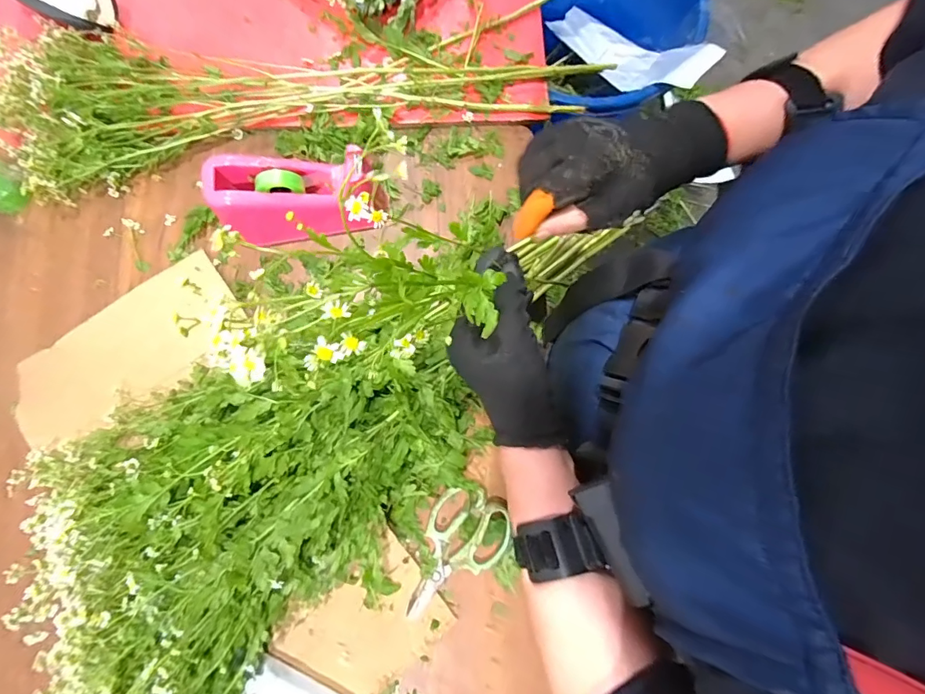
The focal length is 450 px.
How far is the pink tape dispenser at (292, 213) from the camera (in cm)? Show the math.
Edge pixels: (205, 204), (385, 195)
Physical span ≈ 22.3 cm
Apparent span = √((385 - 205)² + (204 - 195)²) = 180 px
Depth = focal length · physical span / apparent span = 450 · 22.3 / 180 = 55.8 cm
